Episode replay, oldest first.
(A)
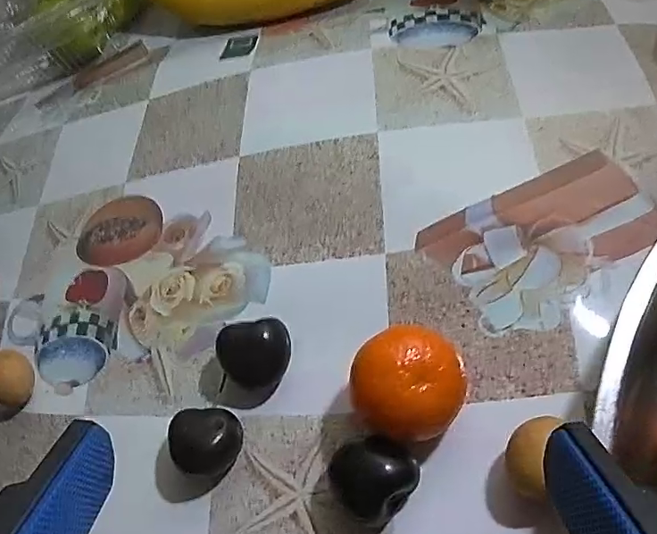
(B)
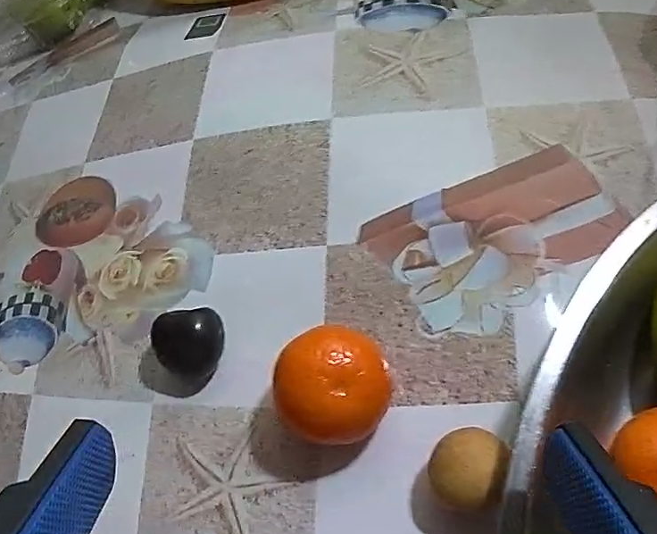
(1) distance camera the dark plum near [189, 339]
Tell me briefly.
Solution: The depth is 0.185 m.
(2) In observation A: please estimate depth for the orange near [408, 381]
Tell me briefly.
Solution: 0.158 m or so.
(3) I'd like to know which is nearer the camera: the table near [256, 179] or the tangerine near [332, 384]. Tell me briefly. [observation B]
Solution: The tangerine is in front.
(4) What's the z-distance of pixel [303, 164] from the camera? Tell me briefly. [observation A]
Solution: 0.246 m.
